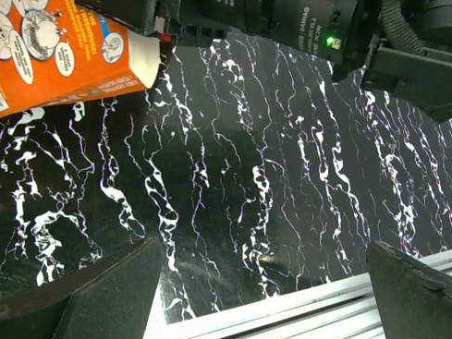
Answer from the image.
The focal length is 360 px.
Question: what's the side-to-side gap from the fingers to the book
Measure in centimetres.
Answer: Left by 18.6 centimetres

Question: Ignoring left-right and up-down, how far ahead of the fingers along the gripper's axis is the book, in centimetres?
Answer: 20.7 centimetres

